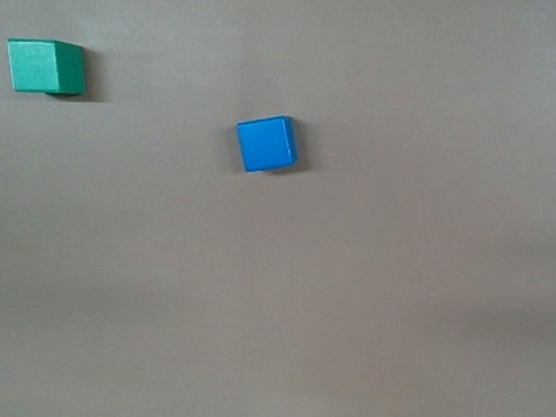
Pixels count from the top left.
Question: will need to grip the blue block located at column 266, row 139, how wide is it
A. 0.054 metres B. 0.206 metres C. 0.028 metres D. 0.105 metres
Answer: A

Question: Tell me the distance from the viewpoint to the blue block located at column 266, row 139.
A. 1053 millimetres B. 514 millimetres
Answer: B

